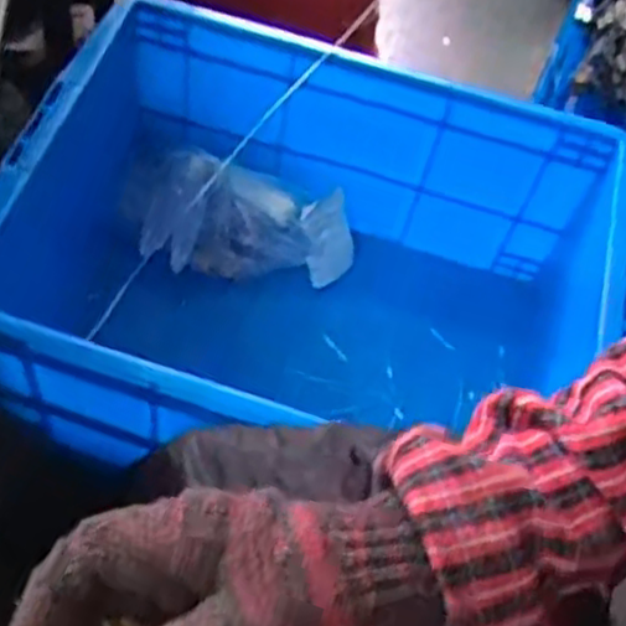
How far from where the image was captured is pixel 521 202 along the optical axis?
3.236ft

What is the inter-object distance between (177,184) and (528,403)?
0.665 meters

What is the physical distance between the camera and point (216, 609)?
0.290m

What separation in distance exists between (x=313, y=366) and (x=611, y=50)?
714mm

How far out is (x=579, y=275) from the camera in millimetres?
1050

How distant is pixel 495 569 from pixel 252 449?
0.910ft

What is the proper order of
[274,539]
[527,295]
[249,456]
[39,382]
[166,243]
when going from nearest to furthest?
[274,539] → [249,456] → [39,382] → [166,243] → [527,295]

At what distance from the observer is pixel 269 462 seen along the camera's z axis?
1.808 feet

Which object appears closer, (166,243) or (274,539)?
(274,539)

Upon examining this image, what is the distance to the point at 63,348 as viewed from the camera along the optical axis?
2.243 feet

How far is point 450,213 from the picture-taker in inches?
40.24

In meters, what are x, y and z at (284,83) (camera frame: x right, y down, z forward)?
(-0.031, -0.246, 0.925)

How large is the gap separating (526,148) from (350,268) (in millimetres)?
239

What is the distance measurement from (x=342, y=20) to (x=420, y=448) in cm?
119.4

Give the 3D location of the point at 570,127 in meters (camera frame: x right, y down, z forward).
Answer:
(0.260, -0.188, 0.884)

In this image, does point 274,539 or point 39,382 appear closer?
point 274,539

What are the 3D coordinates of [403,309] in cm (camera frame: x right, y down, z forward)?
(10.9, -0.5, 104.7)

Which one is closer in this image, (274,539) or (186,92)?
(274,539)

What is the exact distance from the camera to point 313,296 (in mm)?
1018

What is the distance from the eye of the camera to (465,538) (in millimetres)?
306

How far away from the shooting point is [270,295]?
3.304ft

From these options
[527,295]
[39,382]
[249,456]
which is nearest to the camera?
[249,456]

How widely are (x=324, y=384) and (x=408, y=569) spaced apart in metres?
0.658
